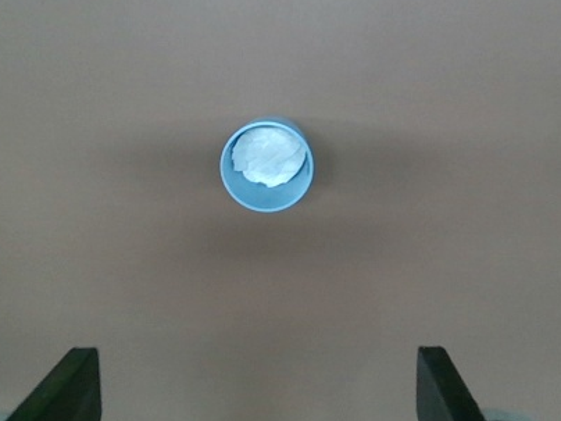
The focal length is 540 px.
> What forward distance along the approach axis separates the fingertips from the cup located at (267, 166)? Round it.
approx. 38 centimetres
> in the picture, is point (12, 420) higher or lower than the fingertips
lower
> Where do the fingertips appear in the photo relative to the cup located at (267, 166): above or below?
below
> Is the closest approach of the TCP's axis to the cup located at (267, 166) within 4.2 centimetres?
yes
